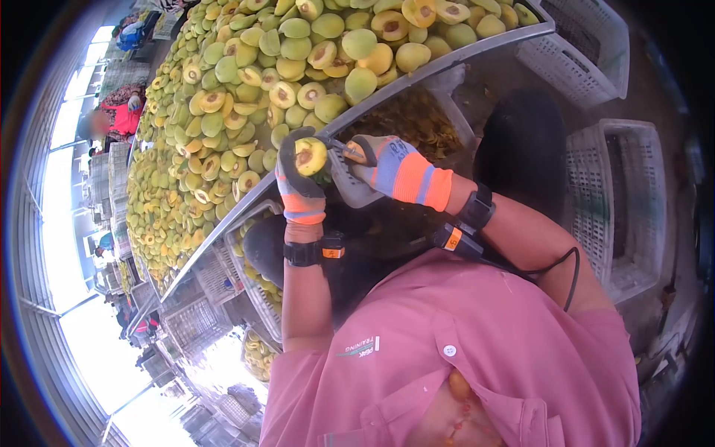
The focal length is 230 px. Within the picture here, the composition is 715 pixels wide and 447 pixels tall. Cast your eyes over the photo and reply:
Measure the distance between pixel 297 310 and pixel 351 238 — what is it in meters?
0.55

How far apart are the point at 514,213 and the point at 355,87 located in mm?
292

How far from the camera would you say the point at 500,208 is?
0.807 feet

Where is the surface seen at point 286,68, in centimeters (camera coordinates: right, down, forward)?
(-14.6, -32.0, 33.1)

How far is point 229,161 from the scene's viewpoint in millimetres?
505

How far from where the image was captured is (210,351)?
83.98 inches

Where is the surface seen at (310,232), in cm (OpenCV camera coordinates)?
(-7.7, -0.6, 33.2)

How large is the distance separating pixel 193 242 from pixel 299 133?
642 mm

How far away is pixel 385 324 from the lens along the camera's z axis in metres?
0.22

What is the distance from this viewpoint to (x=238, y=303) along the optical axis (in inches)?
58.66

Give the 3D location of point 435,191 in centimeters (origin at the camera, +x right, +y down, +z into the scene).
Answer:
(8.7, -5.5, 26.4)

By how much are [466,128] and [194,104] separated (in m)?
0.64

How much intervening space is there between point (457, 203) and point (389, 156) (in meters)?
0.10

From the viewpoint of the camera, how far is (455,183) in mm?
261

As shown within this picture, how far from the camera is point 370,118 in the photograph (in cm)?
62.8

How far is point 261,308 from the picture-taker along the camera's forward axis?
0.89 m

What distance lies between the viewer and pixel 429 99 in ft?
1.79

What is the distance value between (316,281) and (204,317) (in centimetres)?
193.4
